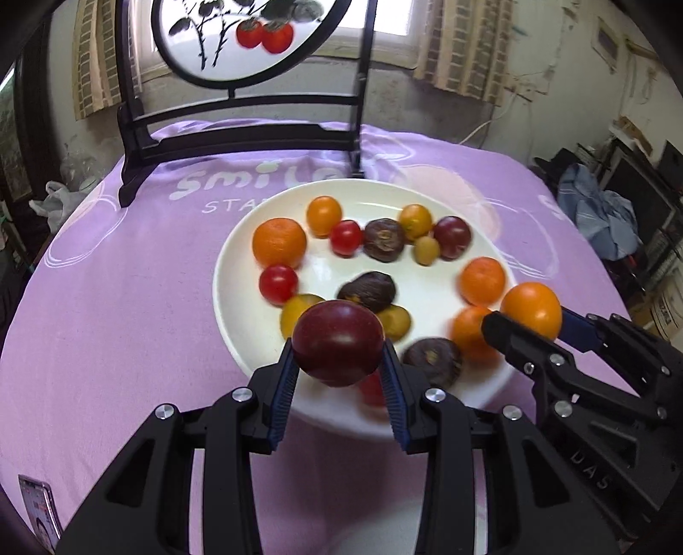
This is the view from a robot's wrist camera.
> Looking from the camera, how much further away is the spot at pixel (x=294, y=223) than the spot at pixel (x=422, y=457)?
6.8 cm
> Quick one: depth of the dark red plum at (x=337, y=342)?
9.5 cm
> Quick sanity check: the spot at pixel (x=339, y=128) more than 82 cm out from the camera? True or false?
false
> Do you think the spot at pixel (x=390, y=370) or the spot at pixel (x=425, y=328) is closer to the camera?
the spot at pixel (x=390, y=370)
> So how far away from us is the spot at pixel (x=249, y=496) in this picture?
4.3 cm
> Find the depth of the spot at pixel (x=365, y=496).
12.3 cm
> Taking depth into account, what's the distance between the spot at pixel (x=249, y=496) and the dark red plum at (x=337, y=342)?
6.3 cm
